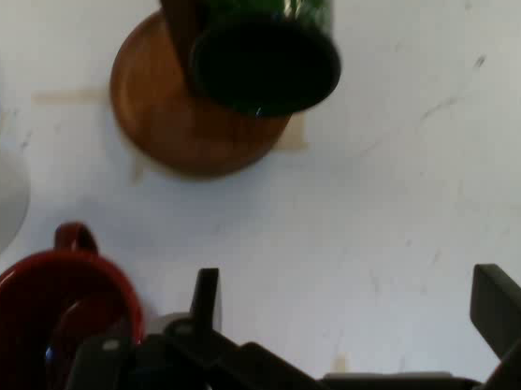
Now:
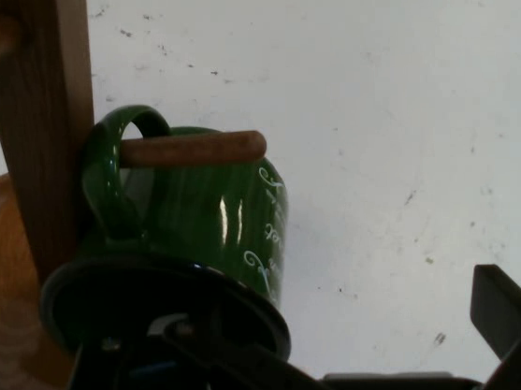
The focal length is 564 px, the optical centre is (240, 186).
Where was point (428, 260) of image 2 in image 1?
[466, 11]
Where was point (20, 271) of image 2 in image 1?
[170, 83]
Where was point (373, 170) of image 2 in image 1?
out of view
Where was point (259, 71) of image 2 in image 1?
out of view
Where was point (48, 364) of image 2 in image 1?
[204, 132]
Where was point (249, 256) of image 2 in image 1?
[304, 6]
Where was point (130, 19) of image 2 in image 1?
out of view
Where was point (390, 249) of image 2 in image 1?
[433, 10]
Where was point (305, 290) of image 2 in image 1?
[369, 55]
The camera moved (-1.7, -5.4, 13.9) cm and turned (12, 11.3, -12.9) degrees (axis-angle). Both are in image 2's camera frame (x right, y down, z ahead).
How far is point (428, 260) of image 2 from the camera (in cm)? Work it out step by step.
In image 1: (466, 11)
Lens distortion: small
With the camera's turn undone = (466, 11) rotated by (-12, -11.3, 12.9) degrees = (358, 178)
Disparity in y = 178 − 260 = -82 px
Pixels from centre = 178 − 186 = -8 px
Depth = (focal length × move down − pixels from centre × move ahead) / disparity = (564 × (-5.4) − (-8) × 13.9) / (-82) = (-3045.6 − (-111.2)) / (-82) = -2934.4 / (-82) = 35.8 cm
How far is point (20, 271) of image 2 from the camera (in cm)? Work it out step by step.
In image 1: (170, 83)
Lens distortion: small
With the camera's turn undone = (170, 83) rotated by (-12, -11.3, 12.9) degrees = (68, 174)
Disparity in y = 174 − 271 = -97 px
Pixels from centre = 174 − 186 = -12 px
Depth = (focal length × move down − pixels from centre × move ahead) / disparity = (564 × (-5.4) − (-12) × 13.9) / (-97) = (-3045.6 − (-166.8)) / (-97) = -2878.8 / (-97) = 29.7 cm
